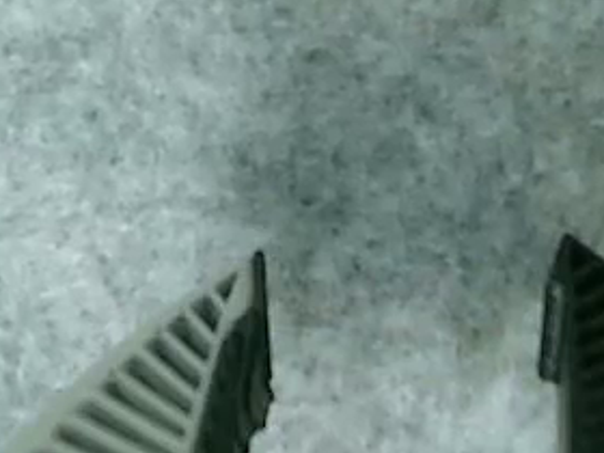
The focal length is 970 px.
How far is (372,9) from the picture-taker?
0.11 metres

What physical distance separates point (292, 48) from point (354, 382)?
0.151 ft

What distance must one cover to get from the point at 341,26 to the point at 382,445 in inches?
2.28

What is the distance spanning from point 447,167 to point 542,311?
0.069 feet

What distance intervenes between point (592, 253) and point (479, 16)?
0.03m

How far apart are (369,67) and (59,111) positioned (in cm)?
3.8

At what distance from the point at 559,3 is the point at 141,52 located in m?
0.05

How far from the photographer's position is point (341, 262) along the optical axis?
0.411 feet

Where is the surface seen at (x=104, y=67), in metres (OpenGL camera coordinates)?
(-0.024, 0.019, -0.118)

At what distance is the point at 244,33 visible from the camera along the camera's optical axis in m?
0.12

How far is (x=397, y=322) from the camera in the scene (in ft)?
0.42

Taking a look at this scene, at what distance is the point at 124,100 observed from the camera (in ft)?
0.39

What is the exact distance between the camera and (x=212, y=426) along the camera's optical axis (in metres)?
0.10

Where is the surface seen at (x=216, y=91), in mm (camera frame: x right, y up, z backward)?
(-10, 16, -118)

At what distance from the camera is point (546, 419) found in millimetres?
131

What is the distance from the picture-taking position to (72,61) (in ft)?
0.39

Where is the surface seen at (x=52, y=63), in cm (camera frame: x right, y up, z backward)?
(-3.0, 2.0, -11.8)

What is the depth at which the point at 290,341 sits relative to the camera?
13.0 cm
